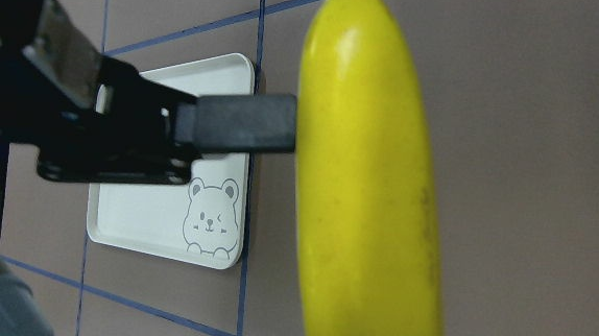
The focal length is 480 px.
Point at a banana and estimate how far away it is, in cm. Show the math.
Pixel: (367, 229)
Edges: (297, 202), (435, 197)
Size in pixels = sqrt((435 - 297)^2 + (202 - 197)^2) = 138 px
True size: about 3.9 cm
Distance from the camera = focal length * true size / size in pixels = 480 * 3.9 / 138 = 13.6 cm
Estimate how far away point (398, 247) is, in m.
0.126
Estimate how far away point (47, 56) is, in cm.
16.5
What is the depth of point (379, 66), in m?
0.133
